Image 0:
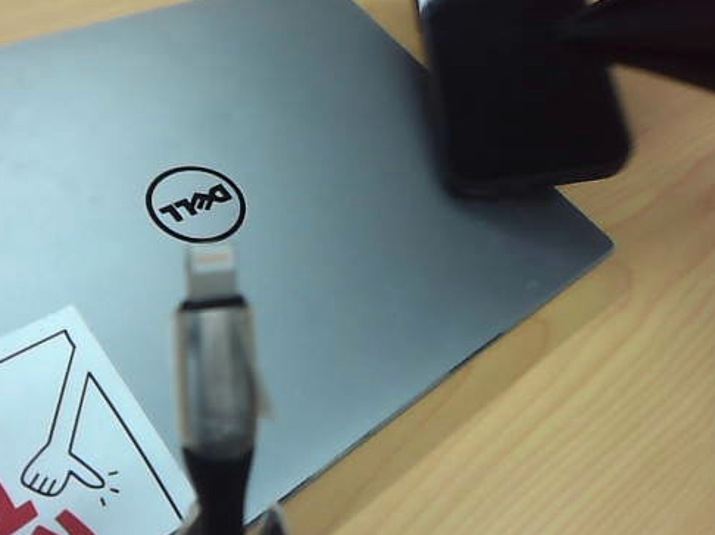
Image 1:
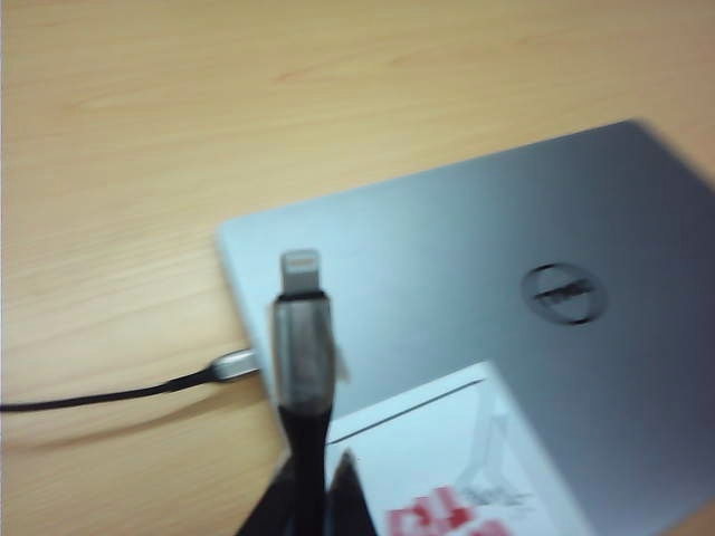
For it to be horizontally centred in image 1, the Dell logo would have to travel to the left.
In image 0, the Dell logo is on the left.
